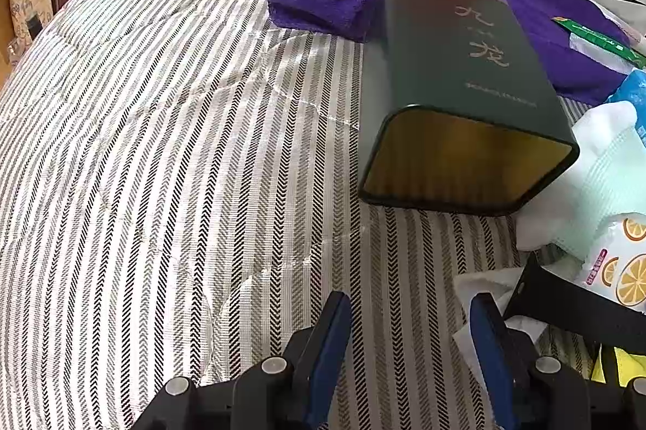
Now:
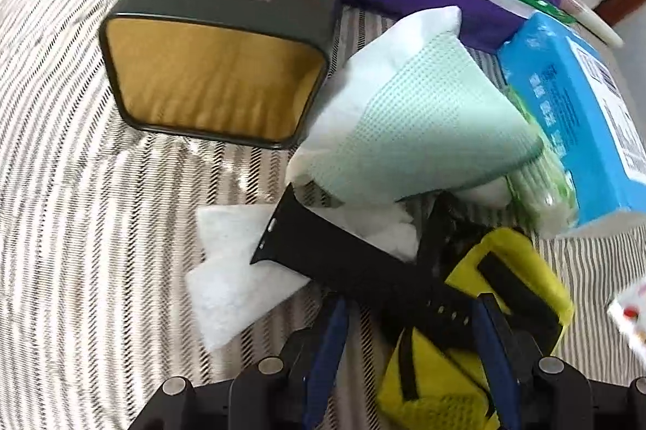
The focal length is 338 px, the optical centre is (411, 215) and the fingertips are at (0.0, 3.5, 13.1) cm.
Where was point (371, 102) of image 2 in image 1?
[585, 182]
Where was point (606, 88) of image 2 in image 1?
out of view
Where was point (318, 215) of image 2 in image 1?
[559, 276]
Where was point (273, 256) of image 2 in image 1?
[524, 312]
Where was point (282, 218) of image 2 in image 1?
[529, 281]
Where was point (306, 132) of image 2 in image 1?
[523, 203]
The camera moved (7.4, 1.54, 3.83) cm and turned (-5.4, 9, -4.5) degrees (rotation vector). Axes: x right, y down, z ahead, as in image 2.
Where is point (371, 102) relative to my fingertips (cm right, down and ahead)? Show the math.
Match in image 1: (585, 182)
Lens distortion: too large to triangulate
Depth ≈ 11.1 cm
Right of the camera ≈ -1.4 cm
Down from the camera ≈ -3.9 cm
From the fingertips = (right, down, depth) - fingertips = (-1.4, -3.9, 11.1) - (0.0, 3.5, 13.1) = (-1.4, -7.4, -2.0) cm
Would closing now pinch that exact spot? no
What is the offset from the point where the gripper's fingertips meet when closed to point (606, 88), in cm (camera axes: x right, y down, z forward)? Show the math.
Match in image 1: out of view, so can't triangulate
Depth ≈ 20.2 cm
Right of the camera ≈ 14.1 cm
Down from the camera ≈ -9.2 cm
From the fingertips = (right, down, depth) - fingertips = (14.1, -9.2, 20.2) - (0.0, 3.5, 13.1) = (14.1, -12.7, 7.1) cm
Would closing now pinch that exact spot? no
